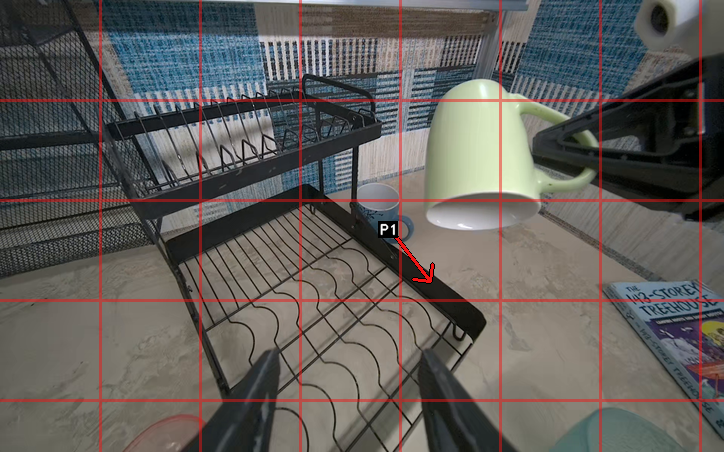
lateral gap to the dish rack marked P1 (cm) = 12 right
